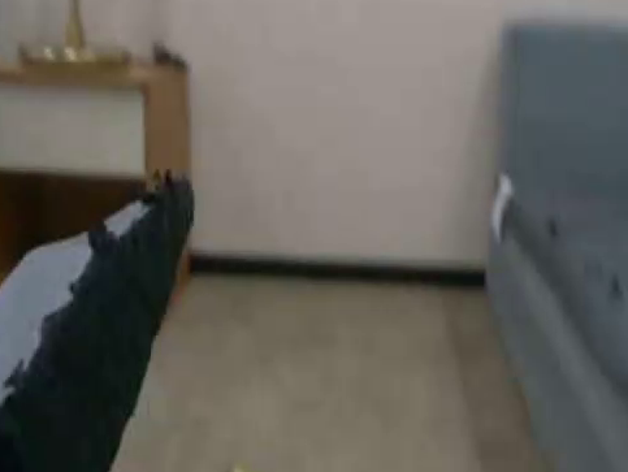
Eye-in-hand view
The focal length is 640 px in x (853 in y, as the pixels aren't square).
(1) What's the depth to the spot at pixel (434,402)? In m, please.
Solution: 1.27 m
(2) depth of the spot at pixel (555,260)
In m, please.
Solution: 0.99 m
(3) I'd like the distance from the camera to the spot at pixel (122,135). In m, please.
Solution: 1.41 m
